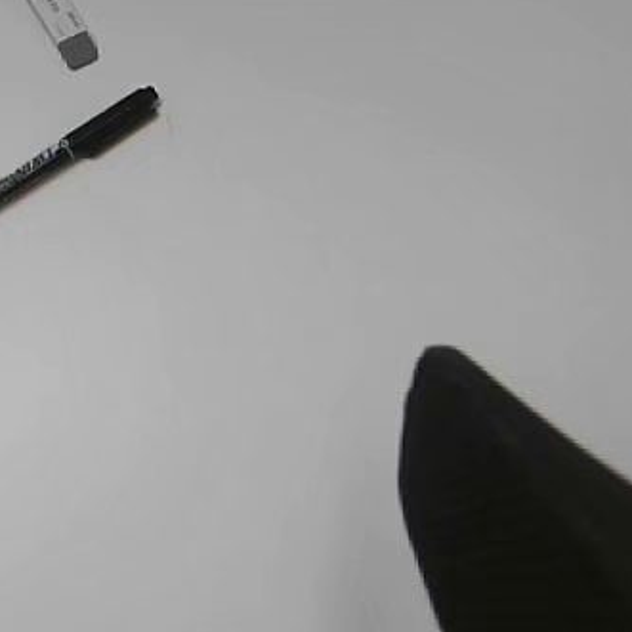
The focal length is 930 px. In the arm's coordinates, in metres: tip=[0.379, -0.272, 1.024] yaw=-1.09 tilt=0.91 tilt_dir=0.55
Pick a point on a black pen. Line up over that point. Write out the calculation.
Black pen: at (125, 117)
Spot straight below the gripper: (225, 611)
Gap right in the picture ≈ -0.036 m
Gap up in the picture ≈ 0.207 m
Picture right, in the arm's axes = (cos(yaw), sin(yaw)) = (cos(-1.09), sin(-1.09)) = (0.462, -0.887)
Picture up, in the arm's axes = (-sin(yaw), cos(yaw)) = (0.887, 0.462)
Move = gap right × picture right + gap up × picture up = -0.036 × (0.462, -0.887) + 0.207 × (0.887, 0.462) = (0.167, 0.128) m
Goal = tip + move = (0.379, -0.272) + (0.167, 0.128) = (0.546, -0.144) m
Length of the move = √(0.167² + 0.128²) = 0.210 m
Lined up to begin with (within 0.02 m)? 0.210 ≥ 0.02, so no
